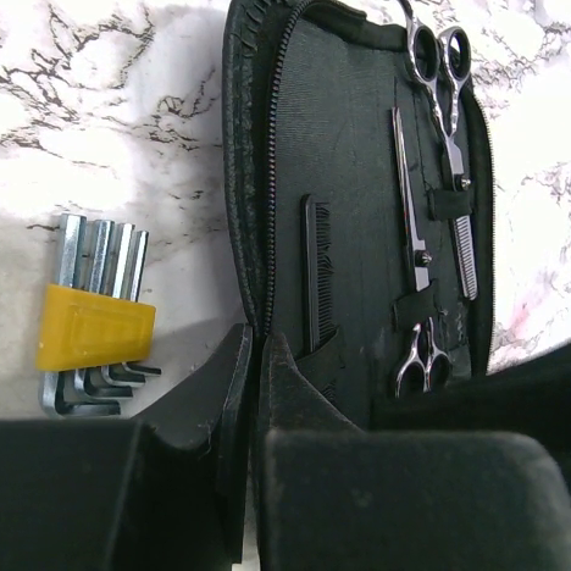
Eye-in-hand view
Prompt: tool tip to the silver scissors @ column 433, row 55, distance please
(Unit: centimetres)
Response: 17.1

